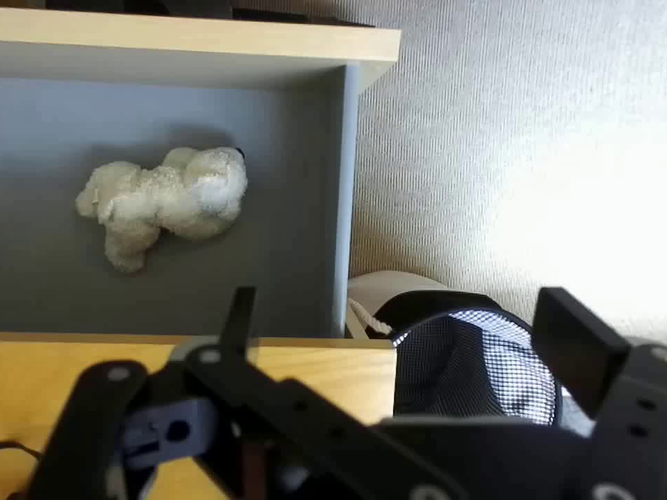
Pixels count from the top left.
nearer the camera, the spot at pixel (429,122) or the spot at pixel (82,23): The spot at pixel (82,23).
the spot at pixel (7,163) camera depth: 21.2 inches.
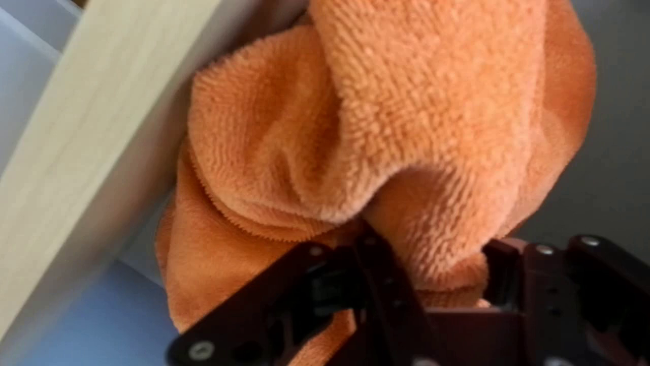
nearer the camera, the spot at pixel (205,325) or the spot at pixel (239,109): The spot at pixel (205,325).
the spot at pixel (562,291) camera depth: 3.6 inches.
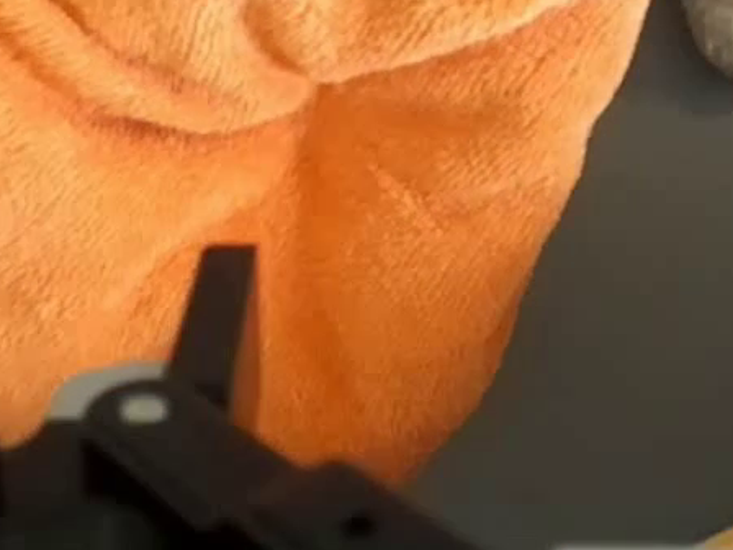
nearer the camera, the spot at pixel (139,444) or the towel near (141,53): The spot at pixel (139,444).
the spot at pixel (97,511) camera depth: 4.5 inches.
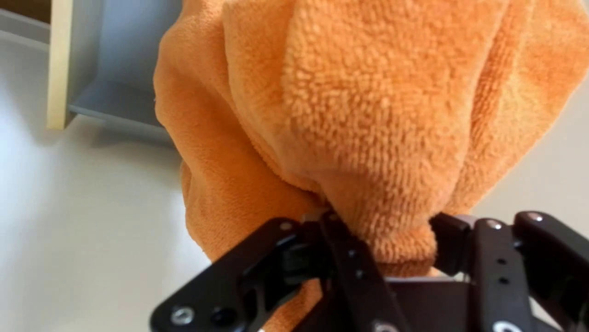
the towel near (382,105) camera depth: 3.5 inches.
